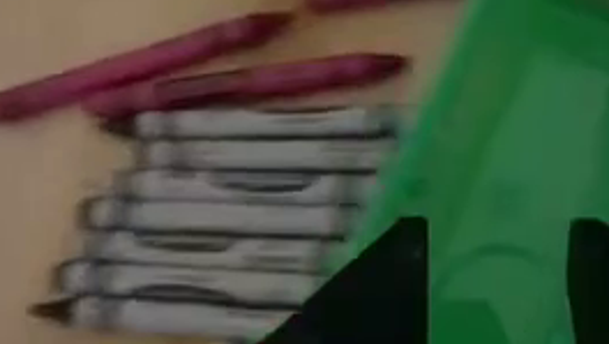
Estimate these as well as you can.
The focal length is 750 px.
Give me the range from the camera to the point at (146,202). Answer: It's about 21.4 cm away.
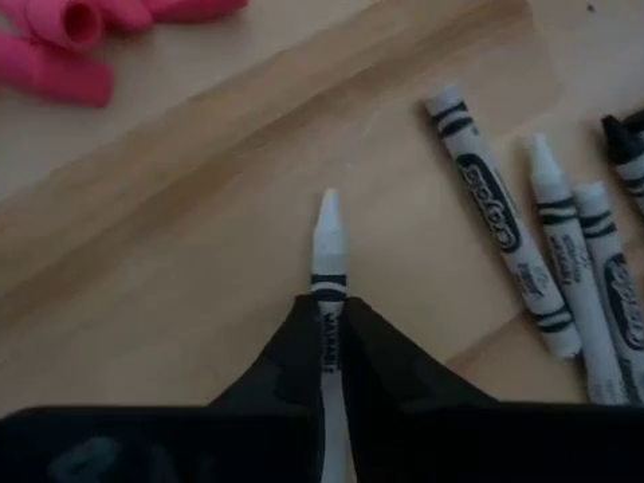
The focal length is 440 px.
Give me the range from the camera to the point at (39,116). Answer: It's about 8.6 cm away.
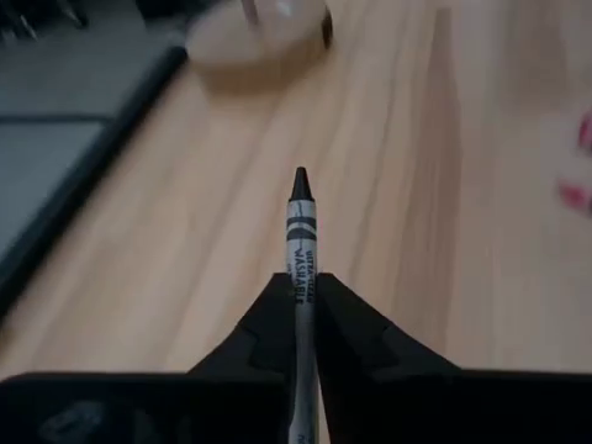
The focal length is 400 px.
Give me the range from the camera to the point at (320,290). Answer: It's about 9.3 cm away.
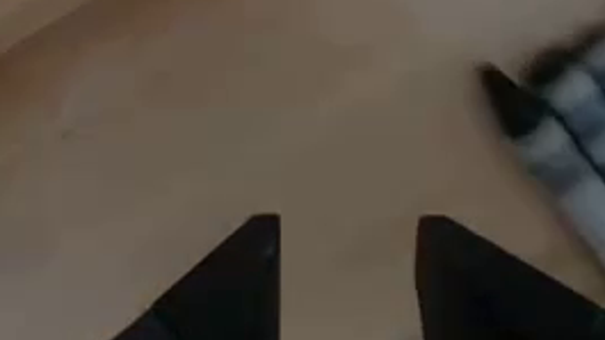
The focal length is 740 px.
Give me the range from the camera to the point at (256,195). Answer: It's about 12.5 cm away.
